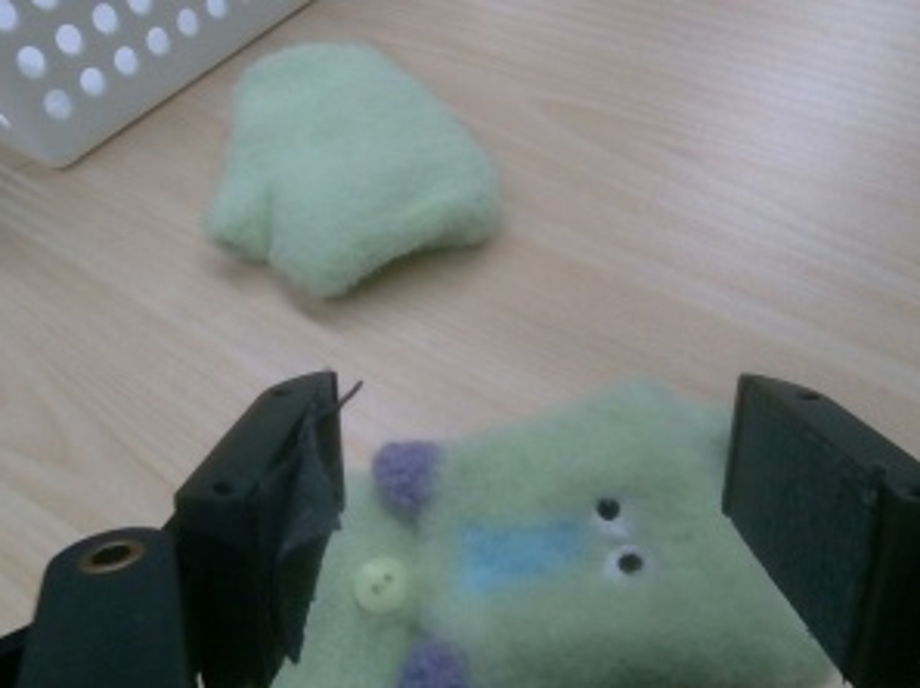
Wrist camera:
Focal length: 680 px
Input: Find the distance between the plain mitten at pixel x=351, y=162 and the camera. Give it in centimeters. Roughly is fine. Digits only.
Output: 21
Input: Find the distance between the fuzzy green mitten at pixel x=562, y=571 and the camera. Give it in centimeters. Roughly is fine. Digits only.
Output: 13
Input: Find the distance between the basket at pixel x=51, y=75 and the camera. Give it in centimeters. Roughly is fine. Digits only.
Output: 23
